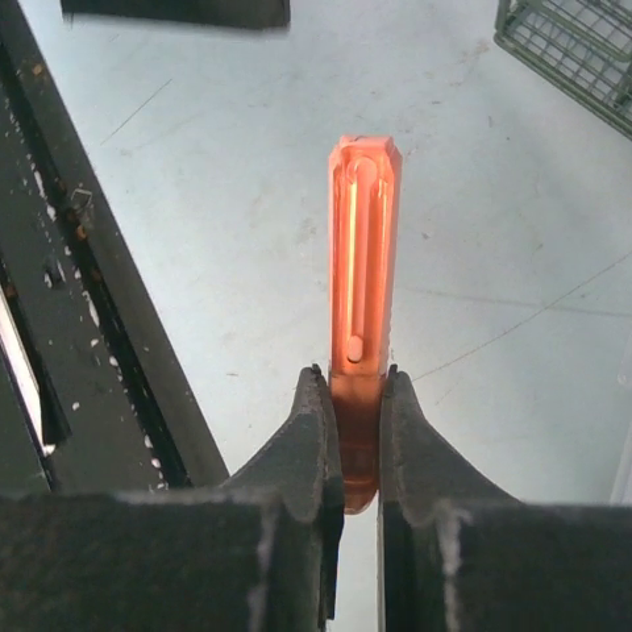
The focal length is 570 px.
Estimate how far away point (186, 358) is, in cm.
34.0
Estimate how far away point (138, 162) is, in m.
0.373
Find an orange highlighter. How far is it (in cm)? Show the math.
Pixel: (365, 161)
Endpoints: (332, 325), (389, 325)
Span in the image = 389 - 332 = 57 px
Actual span ≈ 1.1 cm
Distance = focal length × actual span / span in the image = 570 × 1.1 / 57 = 11.0 cm
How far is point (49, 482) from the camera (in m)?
0.322
